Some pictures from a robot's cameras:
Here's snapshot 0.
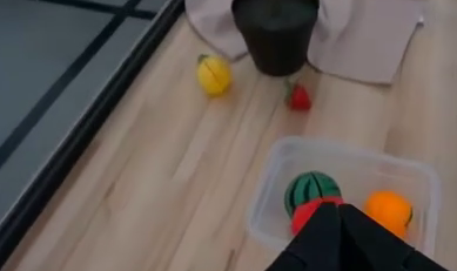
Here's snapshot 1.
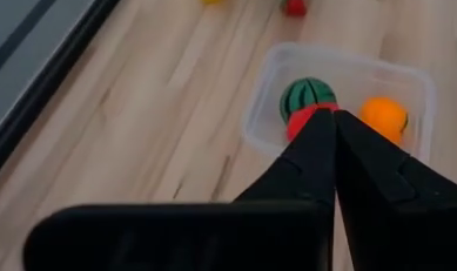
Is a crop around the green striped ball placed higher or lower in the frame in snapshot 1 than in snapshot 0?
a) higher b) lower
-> a)
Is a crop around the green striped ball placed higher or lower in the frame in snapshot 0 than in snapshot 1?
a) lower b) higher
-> a)
